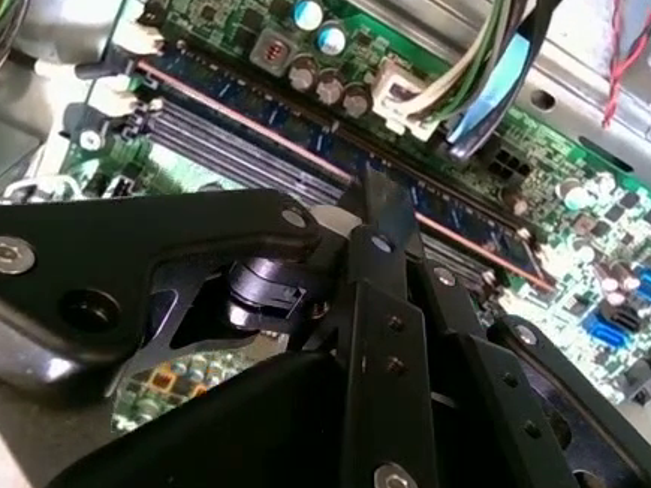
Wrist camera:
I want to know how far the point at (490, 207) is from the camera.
It's roughly 19.9 centimetres from the lens.
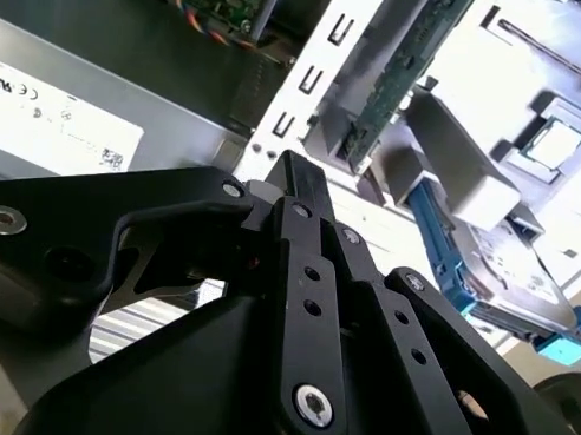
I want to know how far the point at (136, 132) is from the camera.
It's roughly 21.1 centimetres from the lens.
